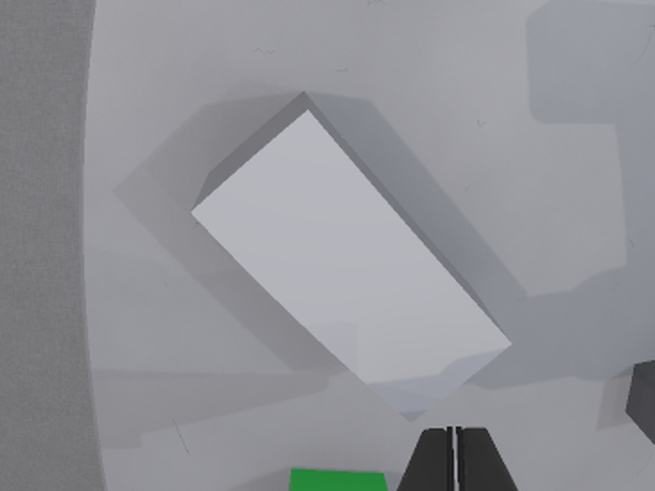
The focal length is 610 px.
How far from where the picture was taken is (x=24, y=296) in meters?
0.957

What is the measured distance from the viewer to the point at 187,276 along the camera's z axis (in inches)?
7.38

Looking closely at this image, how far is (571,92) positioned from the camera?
0.175 metres

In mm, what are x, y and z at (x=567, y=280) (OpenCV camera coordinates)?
(82, 13, 198)

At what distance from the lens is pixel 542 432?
0.222 metres

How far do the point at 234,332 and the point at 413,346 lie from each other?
64 mm

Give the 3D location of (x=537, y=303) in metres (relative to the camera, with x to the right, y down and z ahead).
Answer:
(0.071, 0.021, 0.200)

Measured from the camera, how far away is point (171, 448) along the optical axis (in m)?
0.210

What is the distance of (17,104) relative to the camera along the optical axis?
848 mm

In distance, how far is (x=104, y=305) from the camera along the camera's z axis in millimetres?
189

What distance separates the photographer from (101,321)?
191 millimetres
